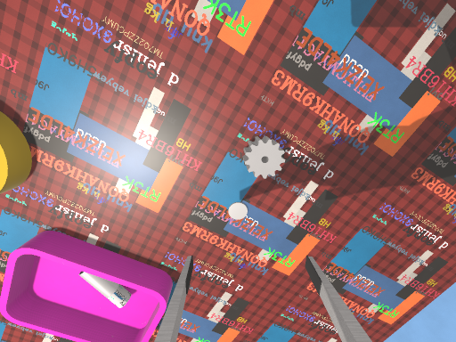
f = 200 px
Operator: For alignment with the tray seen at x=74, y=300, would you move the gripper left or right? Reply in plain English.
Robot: Should be left.
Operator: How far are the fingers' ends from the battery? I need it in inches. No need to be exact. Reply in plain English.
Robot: Close to 8 inches.
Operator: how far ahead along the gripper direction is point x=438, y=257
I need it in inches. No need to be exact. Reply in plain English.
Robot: Roughly 3 inches ahead of the tips.
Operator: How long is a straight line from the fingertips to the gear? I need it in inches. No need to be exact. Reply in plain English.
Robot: About 4 inches.
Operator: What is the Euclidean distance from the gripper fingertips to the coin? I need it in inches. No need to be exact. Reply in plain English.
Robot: Looks like 3 inches.
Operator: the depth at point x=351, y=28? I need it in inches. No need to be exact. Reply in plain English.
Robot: Approximately 7 inches.
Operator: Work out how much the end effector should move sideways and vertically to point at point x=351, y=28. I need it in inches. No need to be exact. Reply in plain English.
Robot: Needs 4 inches right and 7 inches up to point at point x=351, y=28.
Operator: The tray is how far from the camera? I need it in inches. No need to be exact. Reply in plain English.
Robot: That's 10 inches.
